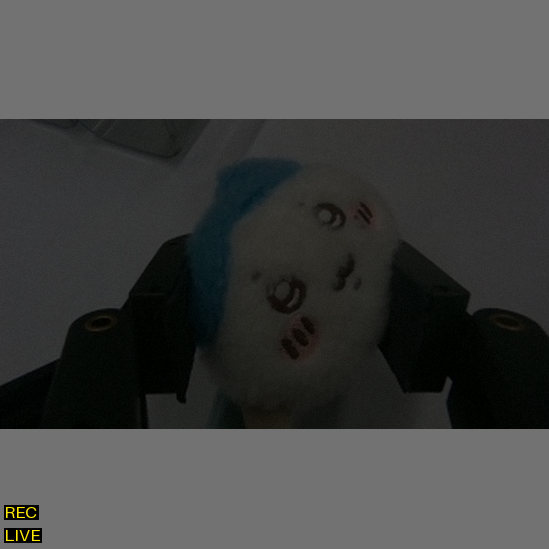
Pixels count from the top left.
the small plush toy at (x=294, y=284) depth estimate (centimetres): 8
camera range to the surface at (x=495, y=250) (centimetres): 14
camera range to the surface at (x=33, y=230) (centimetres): 15
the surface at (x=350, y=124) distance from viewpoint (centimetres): 17
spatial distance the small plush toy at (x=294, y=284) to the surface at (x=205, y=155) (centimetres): 11
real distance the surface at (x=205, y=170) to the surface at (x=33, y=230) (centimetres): 8
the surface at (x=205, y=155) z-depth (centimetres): 17
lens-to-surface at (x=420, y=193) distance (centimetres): 15
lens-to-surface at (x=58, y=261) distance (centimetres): 15
